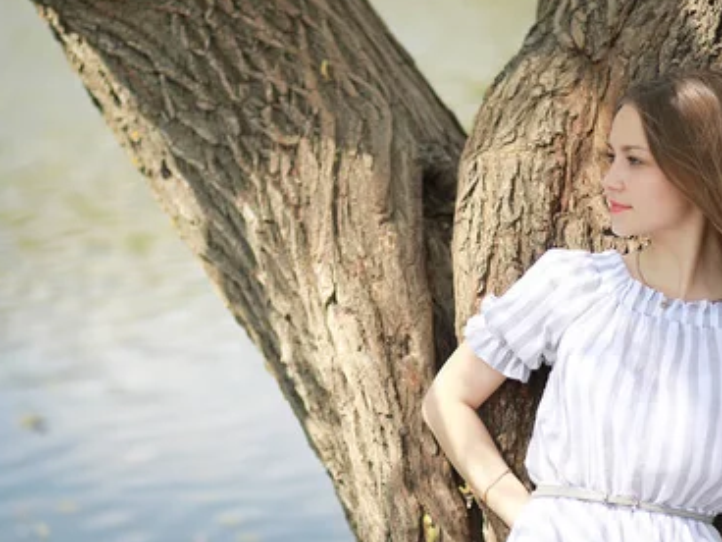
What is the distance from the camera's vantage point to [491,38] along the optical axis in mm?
13874

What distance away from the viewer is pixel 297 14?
339 centimetres

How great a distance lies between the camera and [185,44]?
3378mm

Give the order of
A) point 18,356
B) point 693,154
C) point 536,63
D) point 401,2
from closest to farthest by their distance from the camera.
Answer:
point 693,154 < point 536,63 < point 18,356 < point 401,2

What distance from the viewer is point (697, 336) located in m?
2.57

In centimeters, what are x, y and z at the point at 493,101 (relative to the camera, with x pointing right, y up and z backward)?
(25, 33, -311)

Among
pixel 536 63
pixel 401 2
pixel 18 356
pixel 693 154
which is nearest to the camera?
pixel 693 154

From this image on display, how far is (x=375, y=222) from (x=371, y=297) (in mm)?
157

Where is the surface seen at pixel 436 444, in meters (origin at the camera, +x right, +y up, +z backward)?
(0.14, -0.32, -2.96)

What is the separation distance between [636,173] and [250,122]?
3.27 feet

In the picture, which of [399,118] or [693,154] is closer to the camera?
[693,154]

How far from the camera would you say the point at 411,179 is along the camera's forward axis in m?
3.24

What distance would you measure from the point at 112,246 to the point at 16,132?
288cm

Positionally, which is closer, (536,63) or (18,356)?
(536,63)

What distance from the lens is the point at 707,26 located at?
114 inches

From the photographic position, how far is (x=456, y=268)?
299 centimetres

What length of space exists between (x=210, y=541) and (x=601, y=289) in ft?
13.2

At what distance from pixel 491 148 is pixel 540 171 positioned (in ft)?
0.40

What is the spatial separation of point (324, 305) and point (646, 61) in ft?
2.51

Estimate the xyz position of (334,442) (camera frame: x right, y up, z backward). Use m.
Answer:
(-0.05, -0.35, -3.24)

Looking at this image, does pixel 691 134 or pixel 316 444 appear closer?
pixel 691 134

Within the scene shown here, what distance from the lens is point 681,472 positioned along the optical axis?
252 centimetres

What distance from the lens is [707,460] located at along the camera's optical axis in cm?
250
